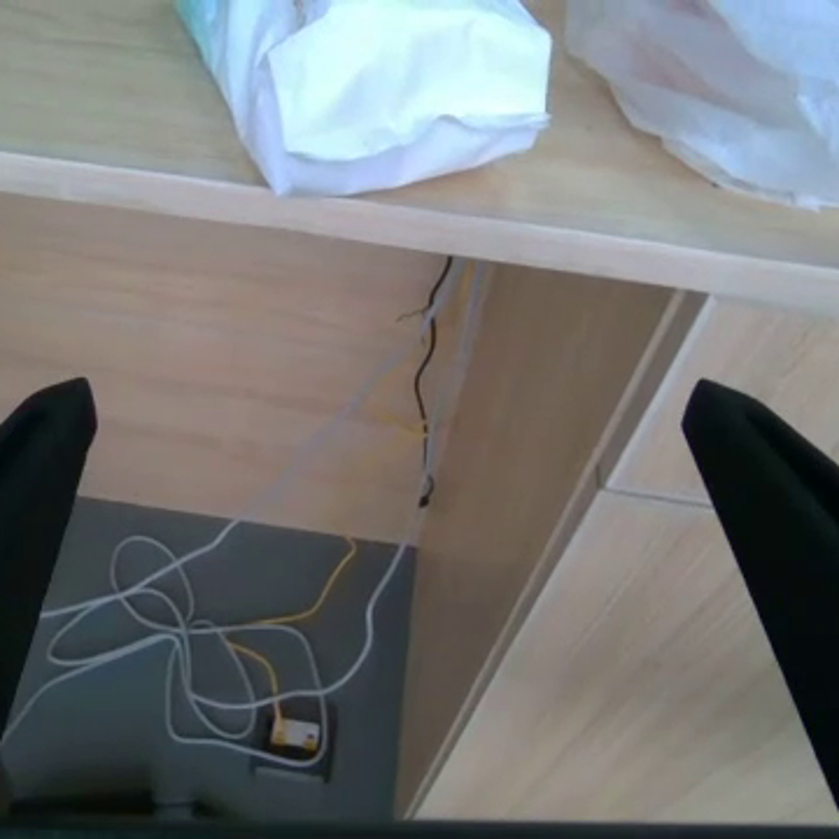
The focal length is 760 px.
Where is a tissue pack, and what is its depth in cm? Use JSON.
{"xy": [388, 80], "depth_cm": 26.8}
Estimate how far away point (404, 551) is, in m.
1.212
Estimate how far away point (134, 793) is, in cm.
99.3
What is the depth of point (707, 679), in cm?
54.0
